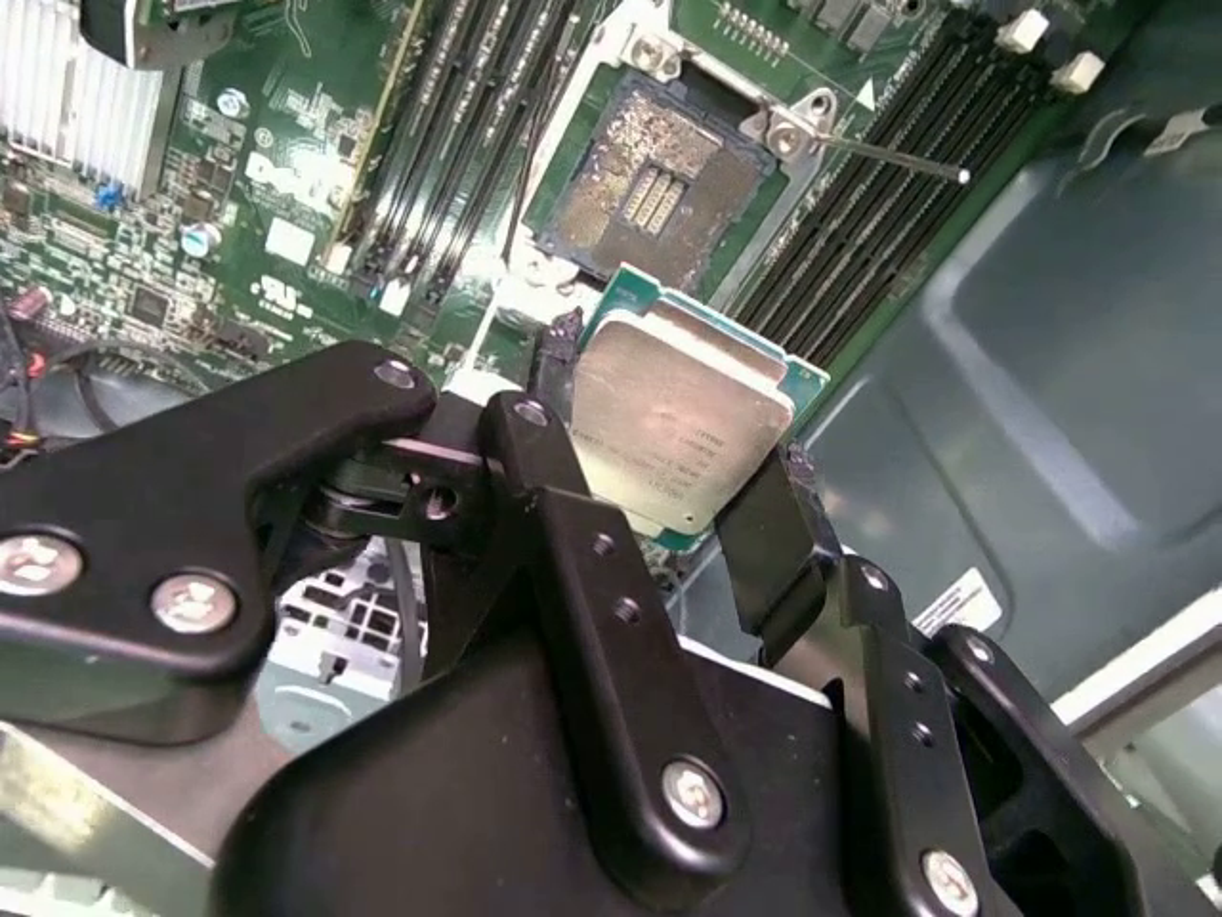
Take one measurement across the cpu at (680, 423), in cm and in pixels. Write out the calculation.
Actual size ~ 4.2 cm
Opposite edges: (574, 365), (758, 466)
Size in the image = sqrt((758 - 574)**2 + (466 - 365)**2) = 210 px
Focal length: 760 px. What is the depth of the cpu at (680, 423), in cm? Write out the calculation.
Distance from the camera = focal length * actual size / size in the image = 760 * 4.2 / 210 = 15.2 cm
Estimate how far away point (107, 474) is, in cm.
6.8
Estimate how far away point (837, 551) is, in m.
0.130
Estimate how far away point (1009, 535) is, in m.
0.176
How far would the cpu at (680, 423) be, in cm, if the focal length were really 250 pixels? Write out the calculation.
Distance from the camera = focal length * actual size / size in the image = 250 * 4.2 / 210 = 5.0 cm
